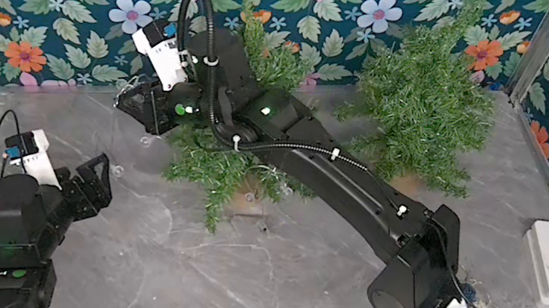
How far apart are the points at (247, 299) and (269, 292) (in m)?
0.039
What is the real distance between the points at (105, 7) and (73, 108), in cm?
23.9
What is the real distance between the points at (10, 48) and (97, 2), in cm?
23.9
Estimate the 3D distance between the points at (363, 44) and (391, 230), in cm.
68.3
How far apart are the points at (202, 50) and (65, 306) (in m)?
0.530
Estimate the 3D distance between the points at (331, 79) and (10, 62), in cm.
71.3
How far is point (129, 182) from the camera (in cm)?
107.4
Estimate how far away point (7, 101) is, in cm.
122.7
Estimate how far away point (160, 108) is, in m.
0.737
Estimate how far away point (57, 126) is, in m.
1.166
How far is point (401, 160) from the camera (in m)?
0.936
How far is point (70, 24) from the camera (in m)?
1.135
